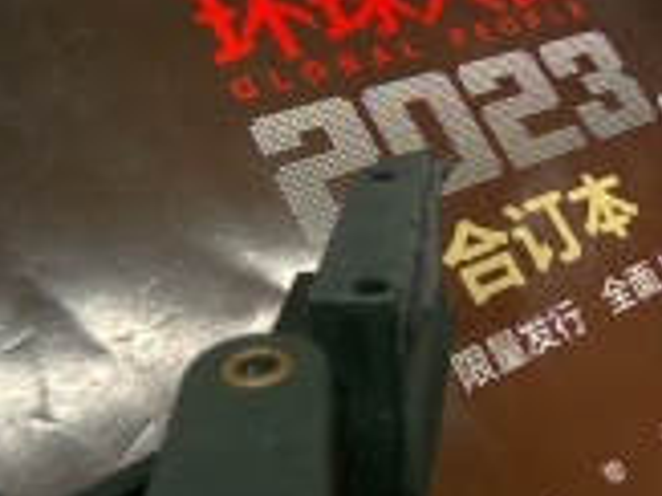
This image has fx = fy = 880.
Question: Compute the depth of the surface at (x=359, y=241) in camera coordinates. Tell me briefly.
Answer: Estimated at 8.4 cm.

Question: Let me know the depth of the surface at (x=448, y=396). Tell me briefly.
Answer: Depth: 12.8 cm.

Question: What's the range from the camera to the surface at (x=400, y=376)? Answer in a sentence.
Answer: Its depth is about 7.5 cm.

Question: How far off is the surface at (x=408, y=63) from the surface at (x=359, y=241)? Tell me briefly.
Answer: ~7.8 cm

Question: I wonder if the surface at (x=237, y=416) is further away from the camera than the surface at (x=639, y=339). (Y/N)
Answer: N

